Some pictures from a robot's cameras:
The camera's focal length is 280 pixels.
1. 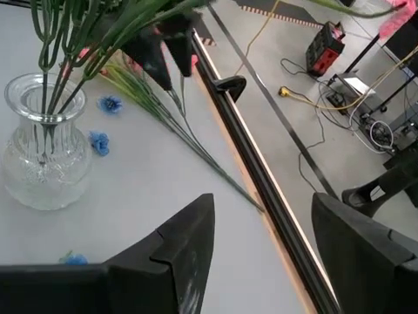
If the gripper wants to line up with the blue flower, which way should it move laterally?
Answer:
left
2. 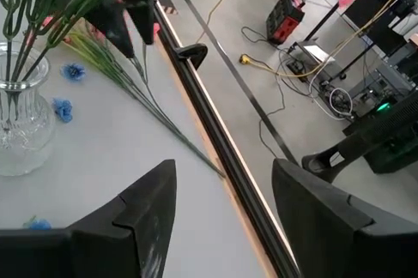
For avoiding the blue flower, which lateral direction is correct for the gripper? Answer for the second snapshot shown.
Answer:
right
